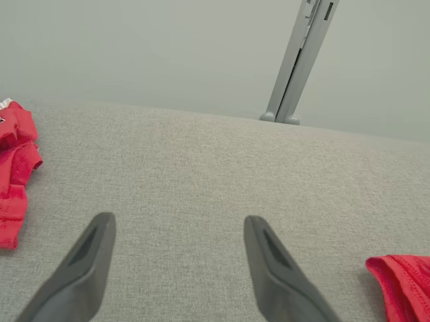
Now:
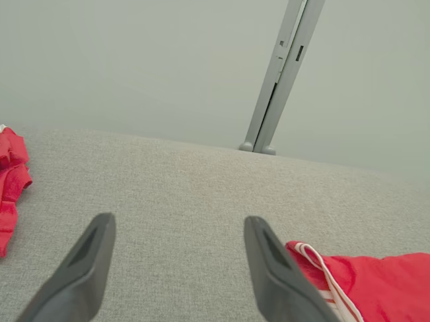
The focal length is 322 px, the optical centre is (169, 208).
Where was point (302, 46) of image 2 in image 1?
[331, 3]
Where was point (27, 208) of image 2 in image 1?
[38, 191]
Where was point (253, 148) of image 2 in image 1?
[275, 118]
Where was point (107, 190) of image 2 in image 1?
[125, 169]
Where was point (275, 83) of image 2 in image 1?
[300, 48]
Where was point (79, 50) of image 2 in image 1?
[87, 15]
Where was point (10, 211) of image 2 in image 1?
[19, 196]
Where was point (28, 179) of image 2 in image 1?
[38, 159]
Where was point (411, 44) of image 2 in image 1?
out of view
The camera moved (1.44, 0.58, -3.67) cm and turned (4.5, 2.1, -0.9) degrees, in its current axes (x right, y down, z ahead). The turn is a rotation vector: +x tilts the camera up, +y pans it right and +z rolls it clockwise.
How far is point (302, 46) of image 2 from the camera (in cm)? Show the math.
Same point in image 1: (331, 3)
Lens distortion: too large to triangulate
Estimated depth ≈ 75.3 cm
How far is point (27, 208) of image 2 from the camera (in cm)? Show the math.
Same point in image 1: (38, 191)
Lens distortion: small
Corrected for the turn = (38, 191) rotated by (-4.5, -2.1, 0.9) degrees = (24, 214)
Disparity in y = 214 - 208 = 6 px, too small to triangulate
Estimated depth ≈ 32.1 cm
